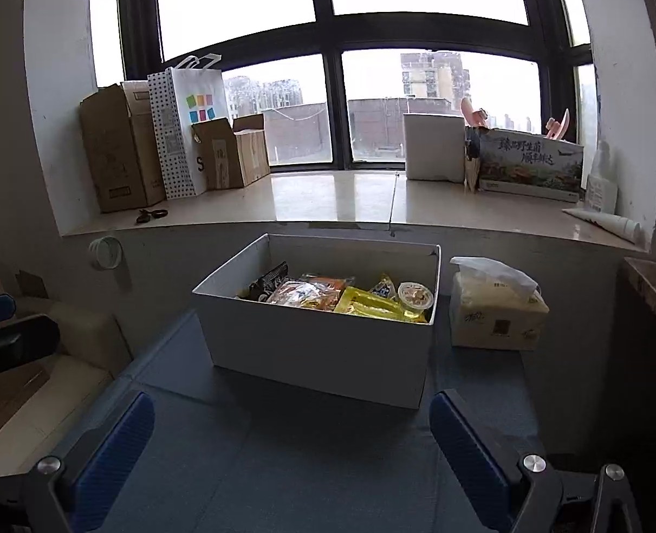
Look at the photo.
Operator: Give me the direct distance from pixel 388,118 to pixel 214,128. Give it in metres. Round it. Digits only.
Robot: 0.54
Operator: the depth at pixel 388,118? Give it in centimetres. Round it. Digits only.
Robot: 100
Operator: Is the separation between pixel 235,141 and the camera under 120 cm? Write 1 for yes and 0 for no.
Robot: 1
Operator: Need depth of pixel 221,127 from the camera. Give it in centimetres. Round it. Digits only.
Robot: 84
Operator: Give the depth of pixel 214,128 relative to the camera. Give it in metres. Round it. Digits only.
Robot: 0.85
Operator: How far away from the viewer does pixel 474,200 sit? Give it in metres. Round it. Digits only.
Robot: 0.67
